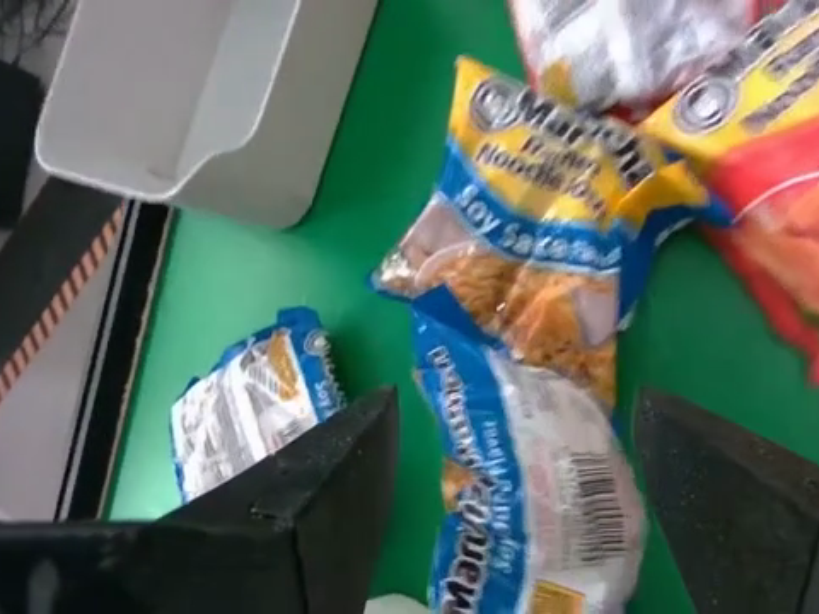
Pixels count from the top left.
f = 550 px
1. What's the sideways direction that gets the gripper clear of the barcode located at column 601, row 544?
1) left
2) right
1
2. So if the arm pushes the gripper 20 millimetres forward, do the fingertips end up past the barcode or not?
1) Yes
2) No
2
